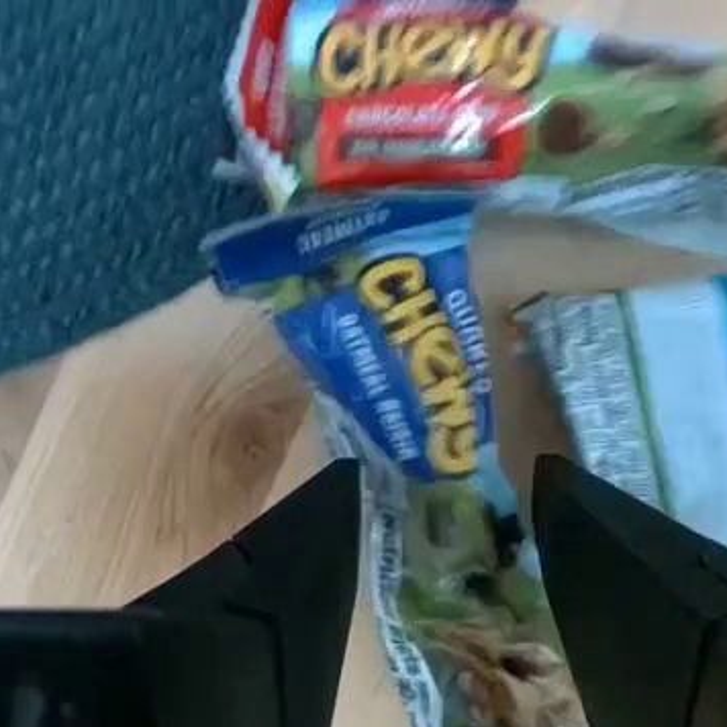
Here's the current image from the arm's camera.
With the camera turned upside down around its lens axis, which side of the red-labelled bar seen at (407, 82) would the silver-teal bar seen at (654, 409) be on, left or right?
left

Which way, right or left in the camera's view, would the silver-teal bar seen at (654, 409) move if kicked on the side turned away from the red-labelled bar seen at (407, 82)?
left

